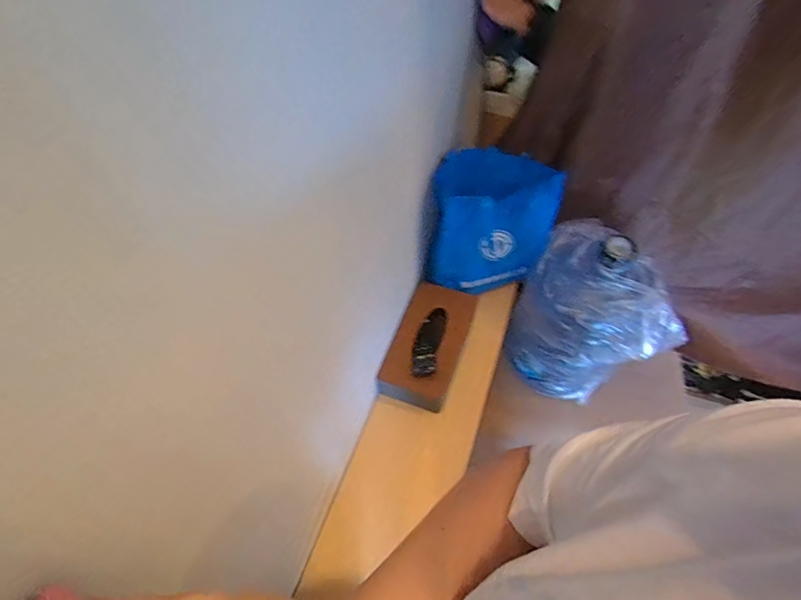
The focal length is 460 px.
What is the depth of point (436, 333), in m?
0.88
